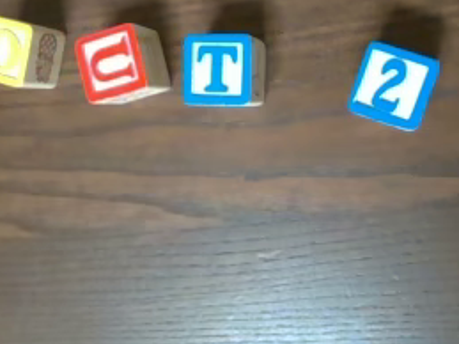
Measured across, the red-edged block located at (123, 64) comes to 1.6 inches.
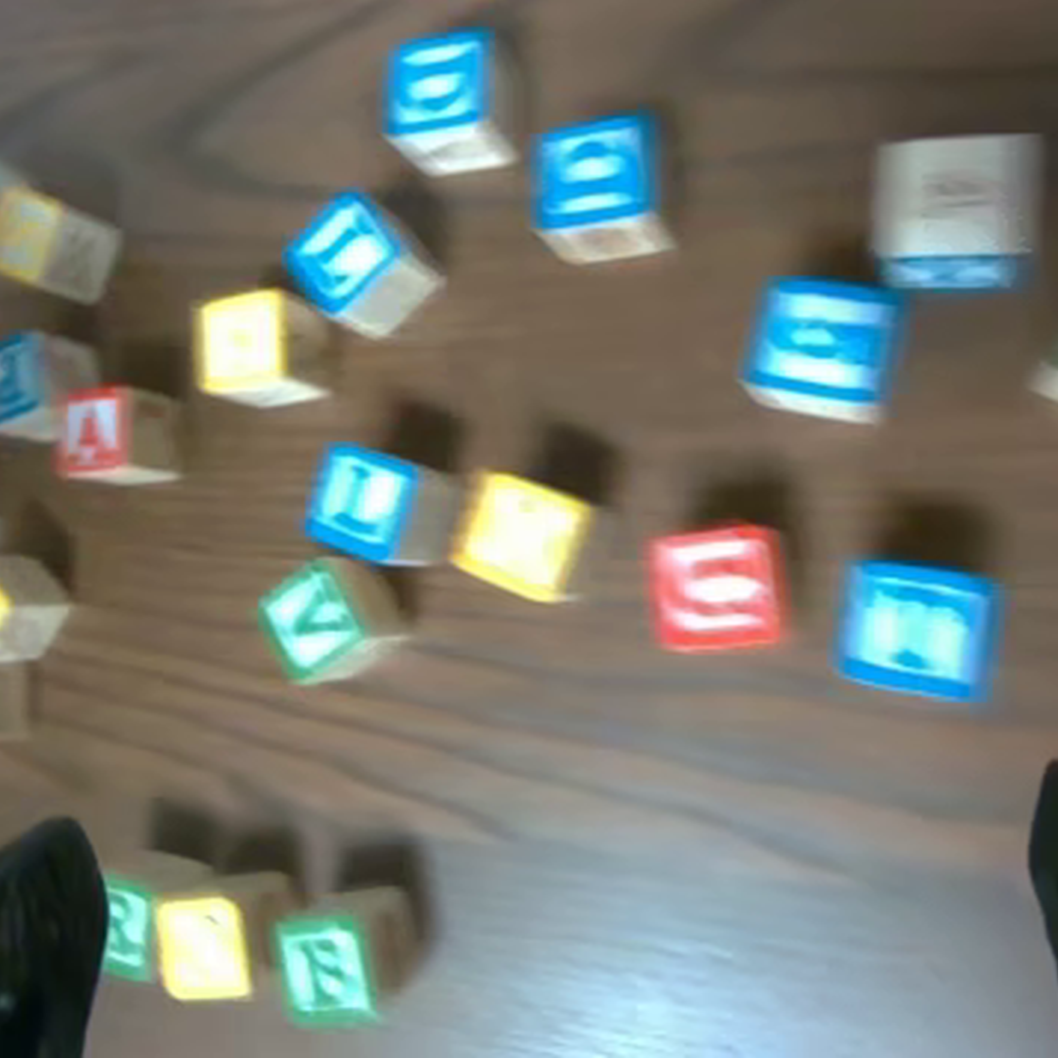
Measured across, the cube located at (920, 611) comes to 1.4 inches.
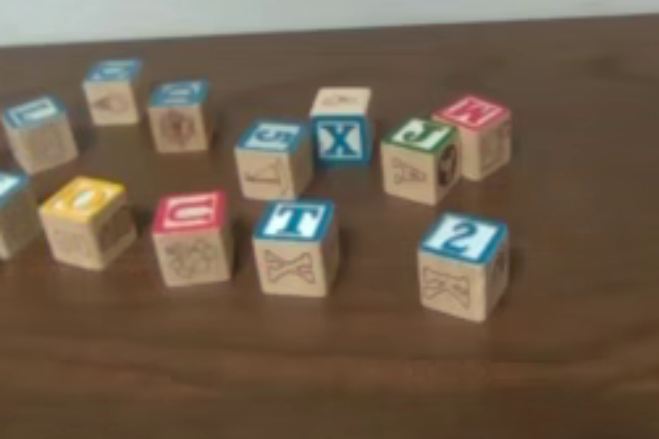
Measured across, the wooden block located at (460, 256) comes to 1.4 inches.
